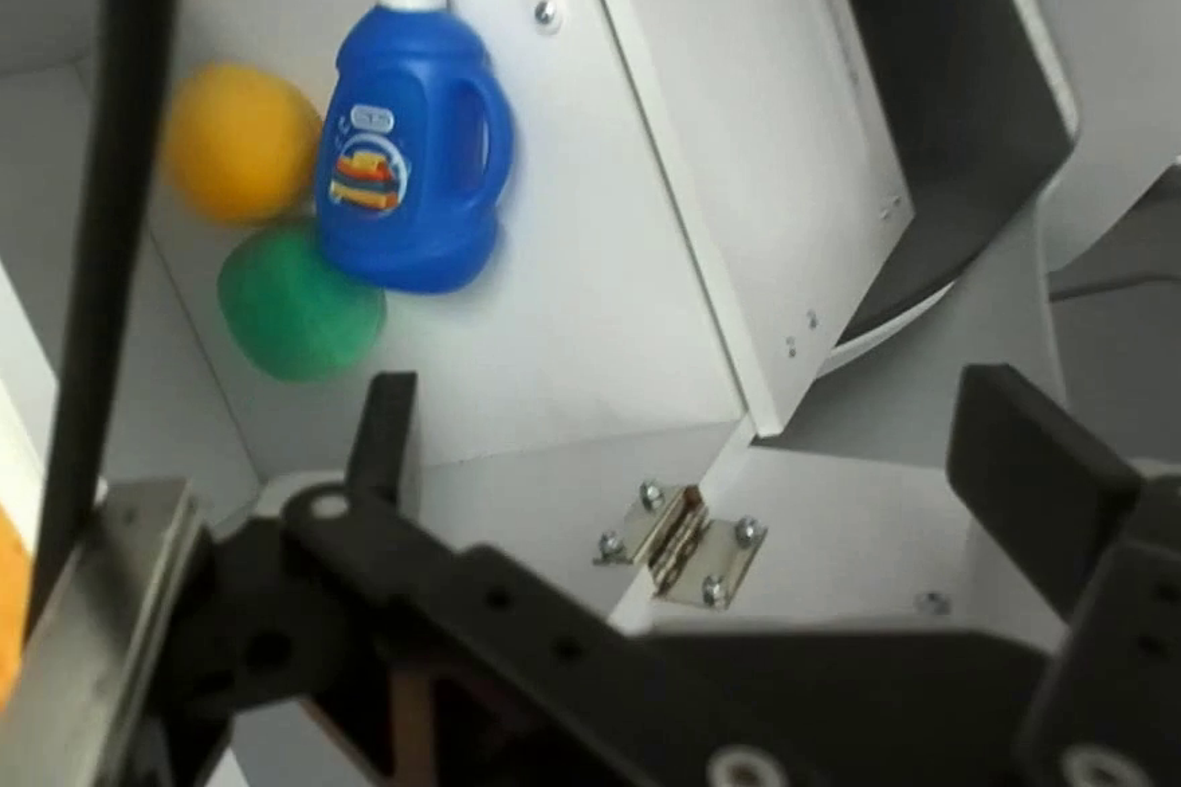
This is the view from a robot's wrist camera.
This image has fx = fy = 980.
<question>To look directly at the blue bottle seen at 411,141, should a person facing the camera head-on turn left or right?</question>
<answer>Right.</answer>
<question>Suppose a robot drags the orange ball a little to the right. Relative to the image, is that away from the centre or toward the centre?</question>
<answer>Toward the centre.</answer>
